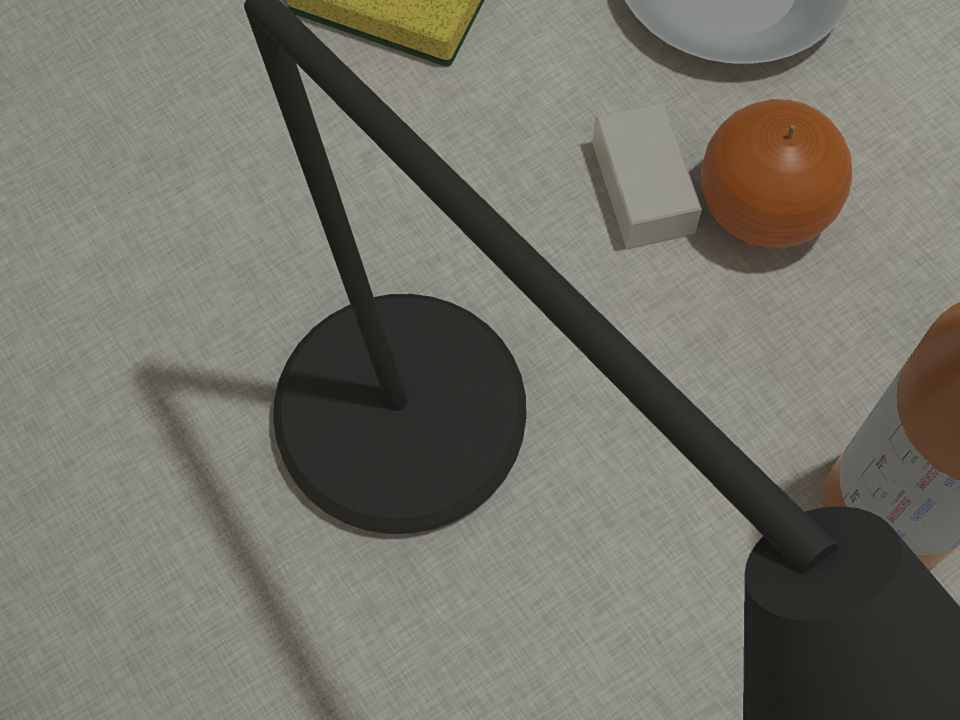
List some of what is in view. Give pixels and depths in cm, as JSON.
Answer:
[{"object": "block", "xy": [646, 175], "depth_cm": 79.9}]

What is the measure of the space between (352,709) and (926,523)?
30.1cm

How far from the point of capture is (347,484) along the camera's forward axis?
74.0 centimetres

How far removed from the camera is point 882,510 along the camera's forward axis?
0.672 metres

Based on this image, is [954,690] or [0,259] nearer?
[954,690]

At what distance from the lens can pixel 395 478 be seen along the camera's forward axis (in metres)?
0.741

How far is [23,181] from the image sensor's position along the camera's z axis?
83.7 centimetres

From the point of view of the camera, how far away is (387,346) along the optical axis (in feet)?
2.327

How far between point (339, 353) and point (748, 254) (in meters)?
0.247

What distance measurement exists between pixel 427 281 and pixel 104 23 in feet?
0.916

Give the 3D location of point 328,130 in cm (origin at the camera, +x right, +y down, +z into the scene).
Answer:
(-9.3, -14.1, 84.9)

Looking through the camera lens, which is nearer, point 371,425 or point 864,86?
point 371,425

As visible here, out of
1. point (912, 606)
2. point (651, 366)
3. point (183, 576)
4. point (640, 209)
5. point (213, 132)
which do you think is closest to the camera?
point (912, 606)

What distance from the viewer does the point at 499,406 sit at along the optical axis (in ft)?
2.483

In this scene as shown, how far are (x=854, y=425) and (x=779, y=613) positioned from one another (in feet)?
1.471

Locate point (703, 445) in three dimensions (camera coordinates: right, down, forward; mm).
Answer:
(60, 23, 370)

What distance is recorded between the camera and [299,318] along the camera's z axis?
799 mm

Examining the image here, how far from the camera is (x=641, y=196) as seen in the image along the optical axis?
2.603ft
